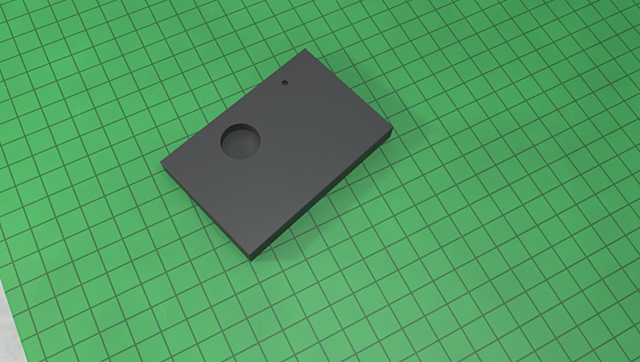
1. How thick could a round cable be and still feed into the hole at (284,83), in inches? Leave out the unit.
0.2
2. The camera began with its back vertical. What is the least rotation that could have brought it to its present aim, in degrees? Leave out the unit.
67
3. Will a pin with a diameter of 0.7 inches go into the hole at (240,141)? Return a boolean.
True
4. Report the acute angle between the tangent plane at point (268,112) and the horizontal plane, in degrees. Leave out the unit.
0
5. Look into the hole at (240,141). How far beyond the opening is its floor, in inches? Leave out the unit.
0.4
